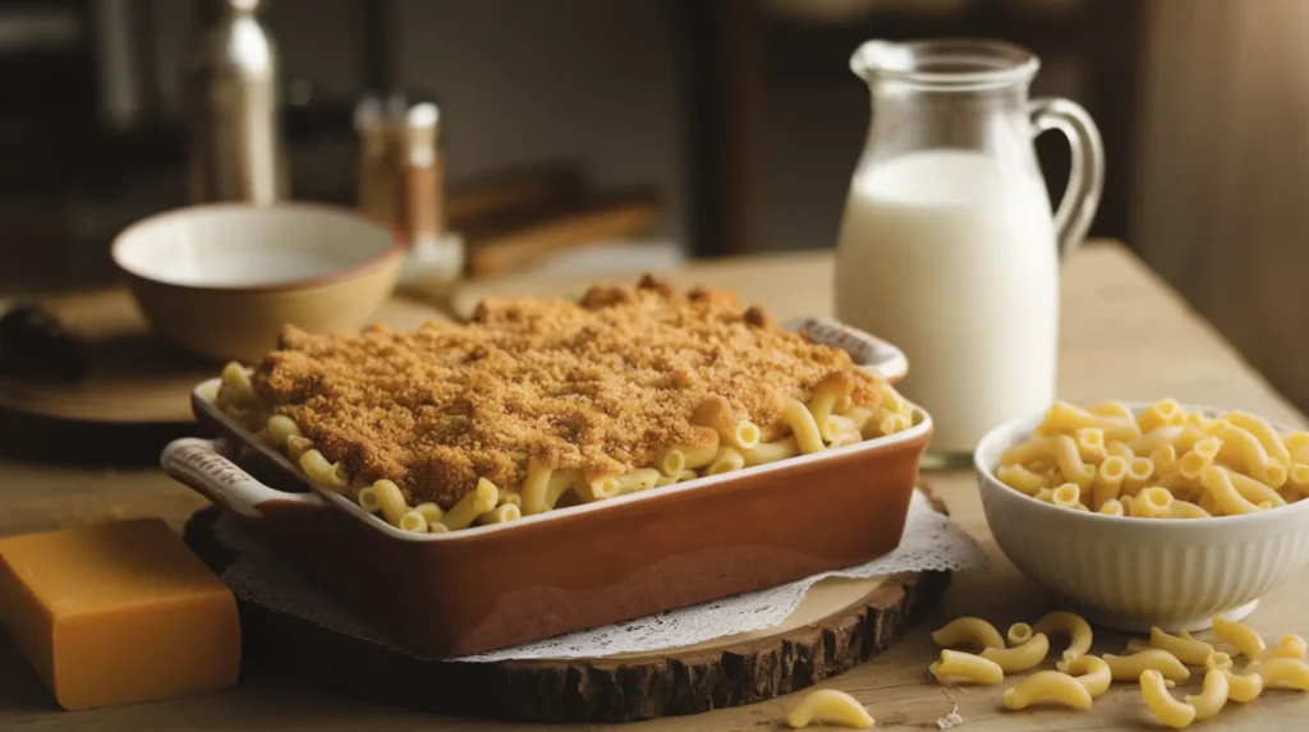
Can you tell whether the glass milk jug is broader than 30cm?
No.
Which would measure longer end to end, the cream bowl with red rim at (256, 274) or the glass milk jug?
The glass milk jug.
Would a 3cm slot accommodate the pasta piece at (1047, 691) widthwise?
Yes.
